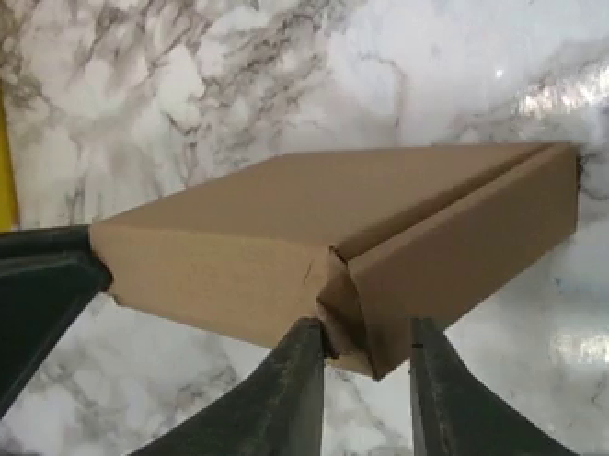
Is the gripper going to be short of the box at (367, 241) even after moving 1 inch in the direction it points? -> no
